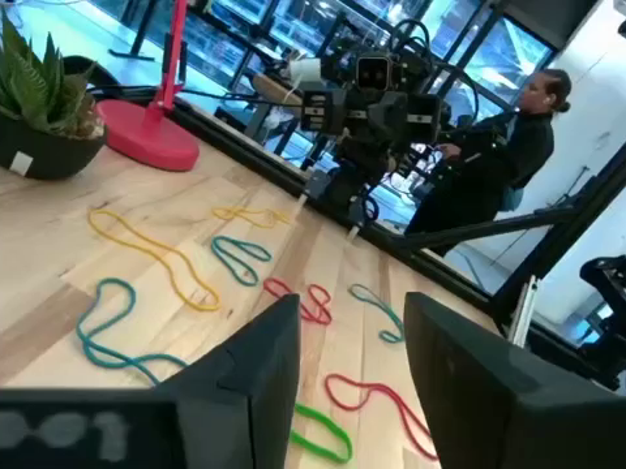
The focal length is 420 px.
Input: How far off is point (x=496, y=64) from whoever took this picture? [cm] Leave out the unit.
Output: 443.8
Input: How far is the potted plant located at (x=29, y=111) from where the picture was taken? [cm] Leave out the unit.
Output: 34.5
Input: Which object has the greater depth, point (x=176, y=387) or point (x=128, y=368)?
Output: point (x=128, y=368)
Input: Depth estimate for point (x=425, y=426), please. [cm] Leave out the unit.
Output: 39.4
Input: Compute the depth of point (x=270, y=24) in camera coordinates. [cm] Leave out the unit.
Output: 416.3
